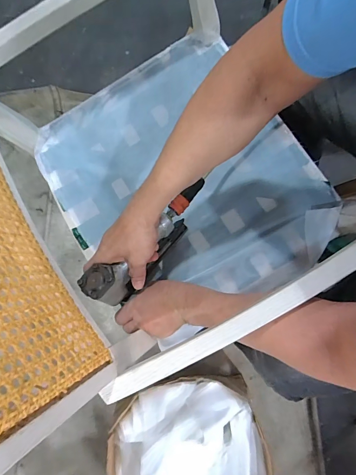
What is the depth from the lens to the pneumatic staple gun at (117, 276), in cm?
53.6
